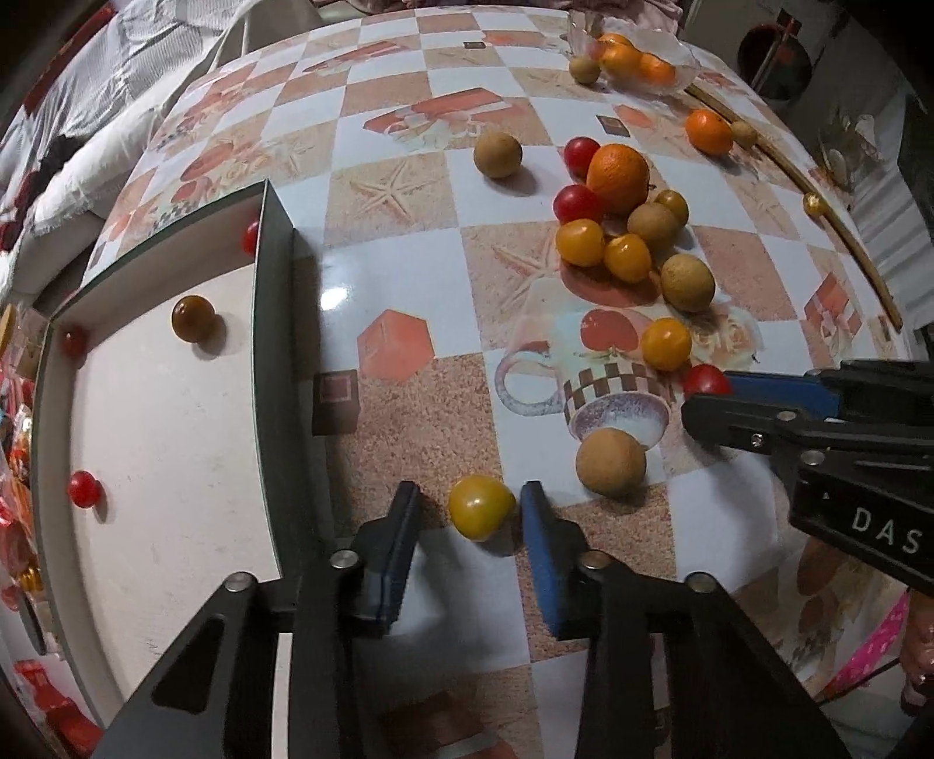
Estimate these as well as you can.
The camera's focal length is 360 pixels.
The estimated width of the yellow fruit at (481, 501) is 2.1 cm.
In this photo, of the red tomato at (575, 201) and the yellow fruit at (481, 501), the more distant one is the red tomato.
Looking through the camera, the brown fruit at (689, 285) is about 12.9 cm away.
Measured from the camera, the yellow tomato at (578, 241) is 13.7 cm away.
